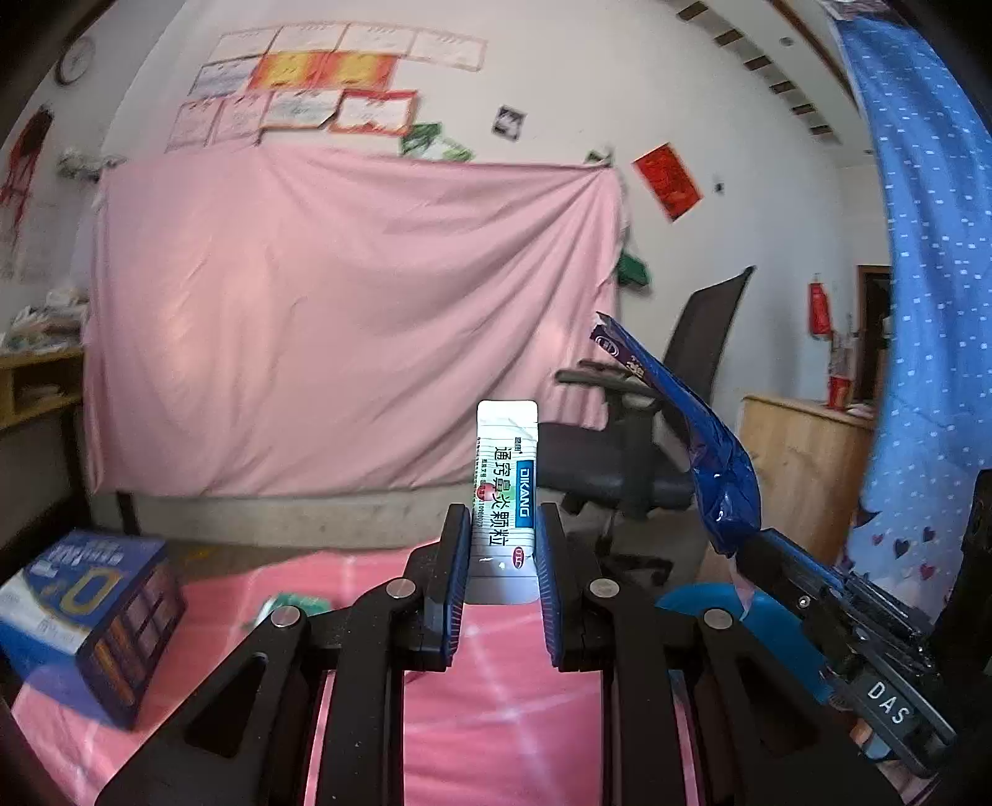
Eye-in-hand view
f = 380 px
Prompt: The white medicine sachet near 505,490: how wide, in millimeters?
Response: 20 millimeters.

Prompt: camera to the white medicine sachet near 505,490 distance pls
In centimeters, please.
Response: 13 centimeters.

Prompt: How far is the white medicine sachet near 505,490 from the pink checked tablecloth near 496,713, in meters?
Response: 0.20 meters.

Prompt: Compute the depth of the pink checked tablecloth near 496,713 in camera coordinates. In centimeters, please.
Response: 20 centimeters.

